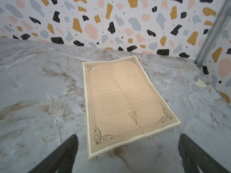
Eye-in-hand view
Ignoring sideways offset, the letter located at <123, 101> is ahead of the fingertips along the gripper's pointing direction by 14 cm.
The lateral offset of the letter located at <123, 101> from the gripper fingertips is 1 cm to the left.
